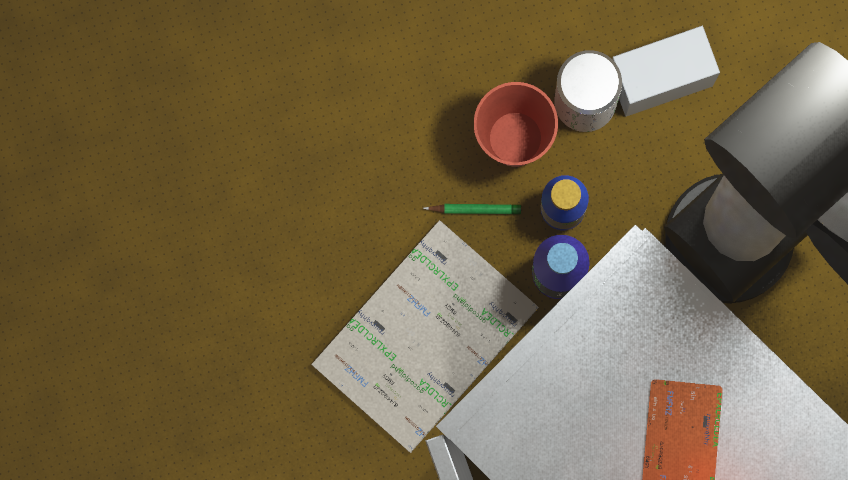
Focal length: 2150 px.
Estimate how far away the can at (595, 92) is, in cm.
218.4
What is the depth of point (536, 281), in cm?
222.5
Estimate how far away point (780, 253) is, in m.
2.131
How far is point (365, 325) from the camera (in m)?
2.274
